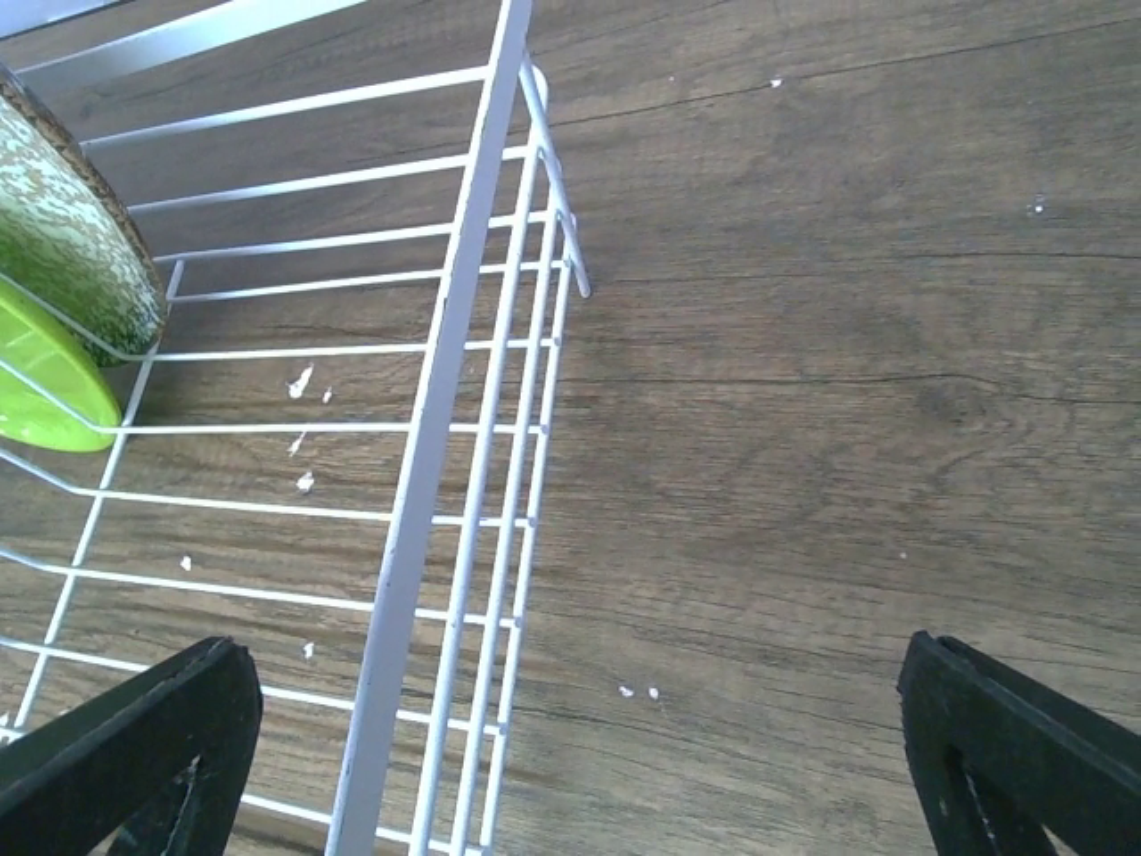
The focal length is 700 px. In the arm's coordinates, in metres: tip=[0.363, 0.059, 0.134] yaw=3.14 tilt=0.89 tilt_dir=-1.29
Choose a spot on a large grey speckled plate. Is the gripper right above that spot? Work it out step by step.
Large grey speckled plate: at (73, 248)
Spot straight below the gripper: (712, 702)
Gap right in the image ≈ -0.206 m
Gap up in the image ≈ 0.152 m
Image right, in the arm's axes = (cos(yaw), sin(yaw)) = (cos(3.14), sin(3.14)) = (-1.000, 0.002)
Image up, in the arm's axes = (-sin(yaw), cos(yaw)) = (-0.002, -1.000)
Move = gap right * image right + gap up * image up = -0.206 * (-1.000, 0.002) + 0.152 * (-0.002, -1.000) = (0.206, -0.152) m
Goal = tip + move = (0.363, 0.059) + (0.206, -0.152) = (0.569, -0.093) m
Distance to move = sqrt(0.206^2 + (-0.152)^2) = 0.256 m
Lined up (within 0.02 m)? 0.256 >= 0.02, so no
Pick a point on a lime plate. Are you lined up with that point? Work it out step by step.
Lime plate: at (38, 346)
Spot straight below the gripper: (712, 702)
Gap right in the image ≈ -0.217 m
Gap up in the image ≈ 0.116 m
Image right, in the arm's axes = (cos(yaw), sin(yaw)) = (cos(3.14), sin(3.14)) = (-1.000, 0.002)
Image up, in the arm's axes = (-sin(yaw), cos(yaw)) = (-0.002, -1.000)
Move = gap right * image right + gap up * image up = -0.217 * (-1.000, 0.002) + 0.116 * (-0.002, -1.000) = (0.217, -0.116) m
Goal = tip + move = (0.363, 0.059) + (0.217, -0.116) = (0.580, -0.057) m
Distance to move = sqrt(0.217^2 + (-0.116)^2) = 0.246 m
Lined up (within 0.02 m)? 0.246 >= 0.02, so no
